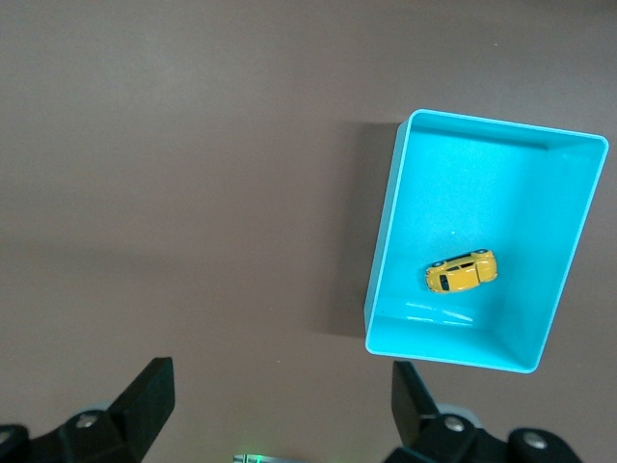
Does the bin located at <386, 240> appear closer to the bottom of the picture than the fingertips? No
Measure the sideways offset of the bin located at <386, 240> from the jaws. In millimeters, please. Right by 107 mm
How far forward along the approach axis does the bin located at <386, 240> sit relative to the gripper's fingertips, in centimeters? 30.2 cm
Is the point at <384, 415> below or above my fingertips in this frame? Below
